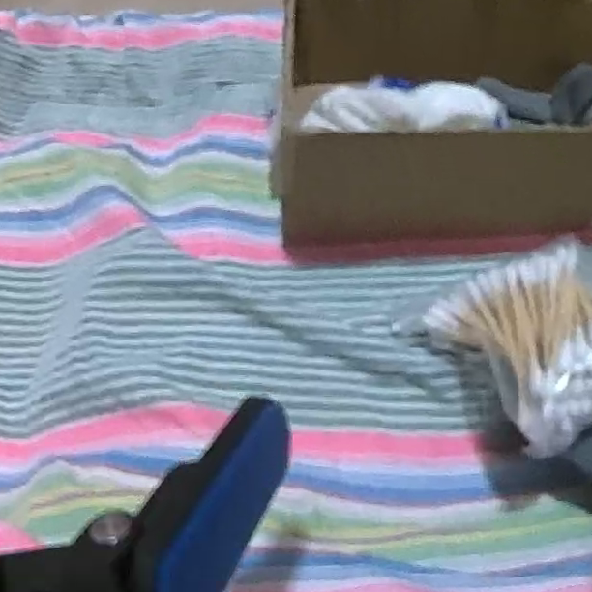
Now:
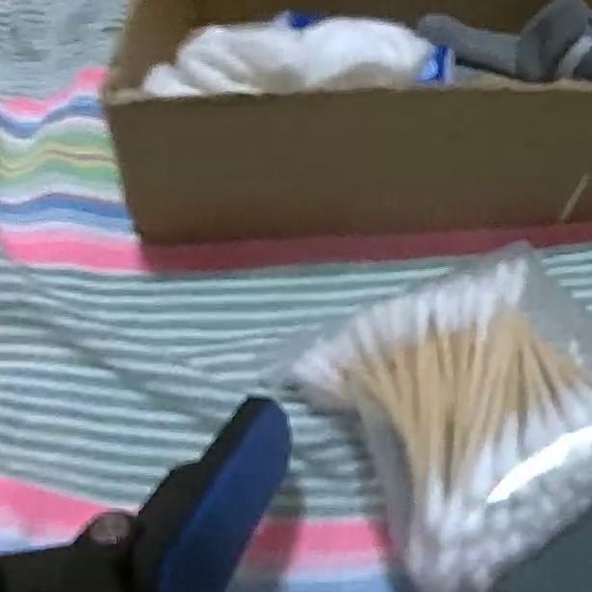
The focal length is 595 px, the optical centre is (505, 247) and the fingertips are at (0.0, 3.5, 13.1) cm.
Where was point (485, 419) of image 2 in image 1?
[562, 335]
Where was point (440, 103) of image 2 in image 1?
[509, 141]
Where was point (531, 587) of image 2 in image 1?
out of view
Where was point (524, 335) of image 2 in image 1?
[581, 287]
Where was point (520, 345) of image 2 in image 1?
[579, 294]
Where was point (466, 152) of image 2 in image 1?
[529, 174]
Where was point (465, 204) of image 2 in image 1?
[524, 214]
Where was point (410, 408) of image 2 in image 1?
[511, 336]
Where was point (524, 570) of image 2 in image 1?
[588, 443]
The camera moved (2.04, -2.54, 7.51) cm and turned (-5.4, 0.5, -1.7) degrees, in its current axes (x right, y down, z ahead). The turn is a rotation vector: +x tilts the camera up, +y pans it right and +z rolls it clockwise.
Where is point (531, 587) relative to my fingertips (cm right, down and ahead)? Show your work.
Same point in image 1: out of view, so can't triangulate
Depth ≈ 12.1 cm
Right of the camera ≈ 0.6 cm
Down from the camera ≈ 7.9 cm
Offset = (right, down, depth) - fingertips = (0.6, 7.9, 12.1) - (0.0, 3.5, 13.1) = (0.6, 4.4, -1.0) cm
Between the fingers? no
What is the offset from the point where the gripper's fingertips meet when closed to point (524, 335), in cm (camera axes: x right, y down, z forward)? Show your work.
Same point in image 1: (581, 287)
Lens distortion: small
Without the rotation = (581, 287) rotated by (5.4, -0.5, 1.7) degrees = (575, 233)
Disparity in y = 233 - 335 = -102 px
Pixels from centre = 233 - 247 = -14 px
Depth = (focal length × move down - pixels from centre × move ahead) / disparity = (595 × (-2.54) - (-14) × 7.51) / (-102) = (-1511.3 - (-105.14)) / (-102) = -1406.16 / (-102) = 13.8 cm
Right of the camera = (x - centre x) × depth / focal length = (524 - 505) × 13.8 / 595 = 0.4 cm
Down from the camera = (y - centre y) × depth / focal length = (335 - 247) × 13.8 / 595 = 2.0 cm
Offset = (right, down, depth) - fingertips = (0.4, 2.0, 13.8) - (0.0, 3.5, 13.1) = (0.4, -1.5, 0.7) cm
Between the fingers? maybe
